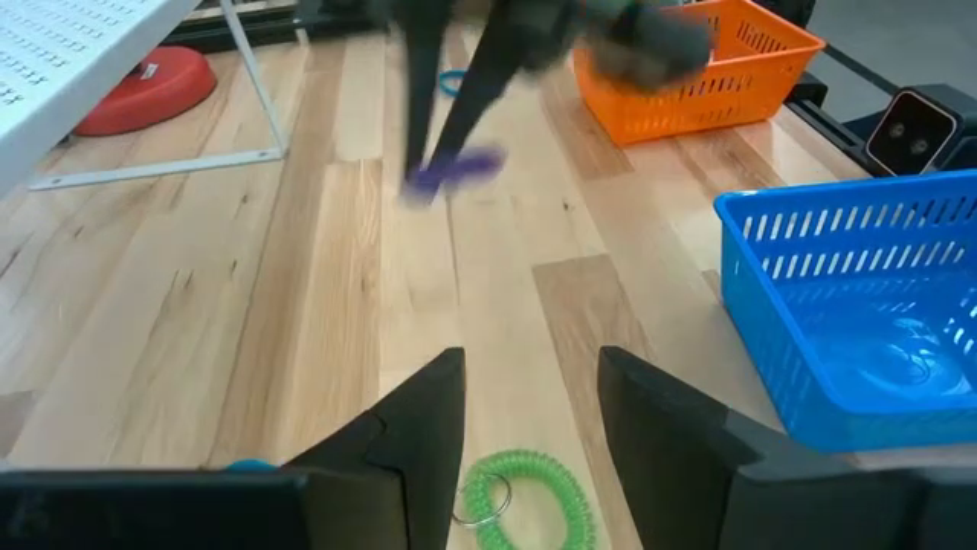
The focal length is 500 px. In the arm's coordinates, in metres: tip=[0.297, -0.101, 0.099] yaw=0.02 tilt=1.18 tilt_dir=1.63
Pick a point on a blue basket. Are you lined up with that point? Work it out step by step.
Blue basket: at (849, 254)
Going straight down, the gripper lands at: (547, 547)
Error right in the picture ≈ 0.160 m
Error up in the picture ≈ 0.120 m
Picture right, in the arm's axes = (cos(yaw), sin(yaw)) = (cos(0.02), sin(0.02)) = (1.000, 0.020)
Picture up, in the arm's axes = (-sin(yaw), cos(yaw)) = (-0.020, 1.000)
Move = error right × picture right + error up × picture up = 0.160 × (1.000, 0.020) + 0.120 × (-0.020, 1.000) = (0.158, 0.123) m
Target = tip + move = (0.297, -0.101) + (0.158, 0.123) = (0.455, 0.022) m
Length of the move = √(0.158² + 0.123²) = 0.200 m
Lined up (within 0.02 m)? 0.200 ≥ 0.02, so no
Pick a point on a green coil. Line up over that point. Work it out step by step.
Green coil: at (527, 465)
Going straight down, the gripper lands at: (547, 547)
Error right in the picture ≈ -0.005 m
Error up in the picture ≈ 0.030 m
Picture right, in the arm's axes = (cos(yaw), sin(yaw)) = (cos(0.02), sin(0.02)) = (1.000, 0.020)
Picture up, in the arm's axes = (-sin(yaw), cos(yaw)) = (-0.020, 1.000)
Move = error right × picture right + error up × picture up = -0.005 × (1.000, 0.020) + 0.030 × (-0.020, 1.000) = (-0.006, 0.030) m
Target = tip + move = (0.297, -0.101) + (-0.006, 0.030) = (0.291, -0.071) m
Length of the move = √((-0.006)² + 0.030²) = 0.031 m
Lined up before moving (within 0.02 m)? 0.031 ≥ 0.02, so no
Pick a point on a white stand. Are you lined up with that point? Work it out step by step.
White stand: at (219, 161)
Going straight down, the gripper lands at: (547, 547)
Error right in the picture ≈ -0.241 m
Error up in the picture ≈ 0.293 m
Picture right, in the arm's axes = (cos(yaw), sin(yaw)) = (cos(0.02), sin(0.02)) = (1.000, 0.020)
Picture up, in the arm's axes = (-sin(yaw), cos(yaw)) = (-0.020, 1.000)
Move = error right × picture right + error up × picture up = -0.241 × (1.000, 0.020) + 0.293 × (-0.020, 1.000) = (-0.247, 0.288) m
Target = tip + move = (0.297, -0.101) + (-0.247, 0.288) = (0.050, 0.187) m
Length of the move = √((-0.247)² + 0.288²) = 0.379 m
Lined up (within 0.02 m)? 0.379 ≥ 0.02, so no
